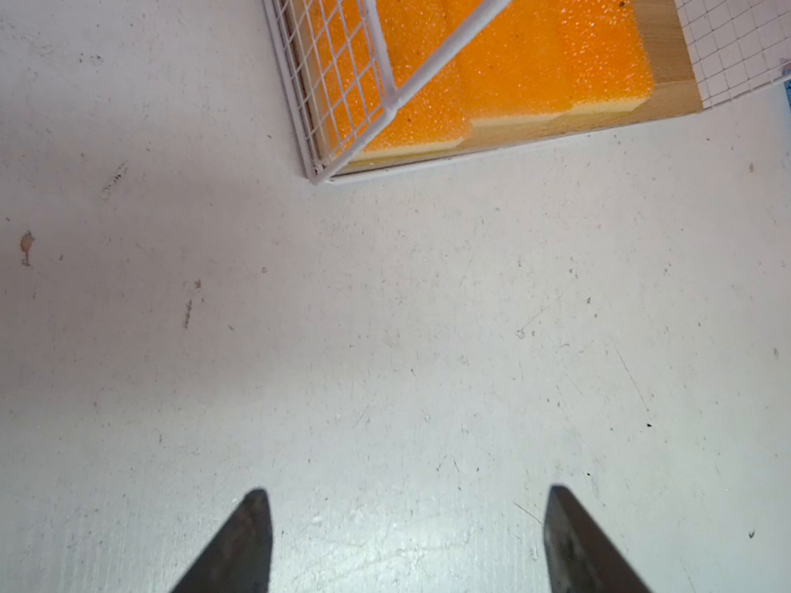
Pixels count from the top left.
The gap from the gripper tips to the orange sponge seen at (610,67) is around 25.8 centimeters.
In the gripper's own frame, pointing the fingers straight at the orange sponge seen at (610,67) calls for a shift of 11.7 centimeters to the right and 4.5 centimeters up.
